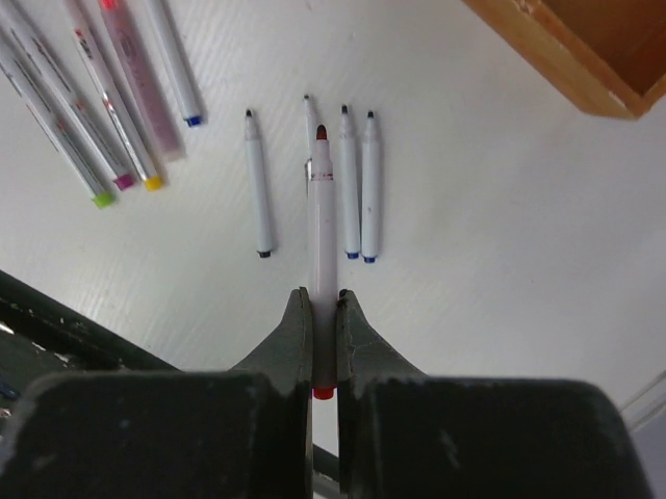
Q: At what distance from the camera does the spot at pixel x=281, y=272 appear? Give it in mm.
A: 259 millimeters.
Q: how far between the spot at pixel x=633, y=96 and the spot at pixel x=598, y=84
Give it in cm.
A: 1.4 centimeters.
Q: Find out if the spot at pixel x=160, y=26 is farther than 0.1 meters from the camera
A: Yes.
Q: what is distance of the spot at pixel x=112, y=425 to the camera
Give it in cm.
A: 3.2 centimeters.
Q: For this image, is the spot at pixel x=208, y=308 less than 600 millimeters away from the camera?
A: Yes.
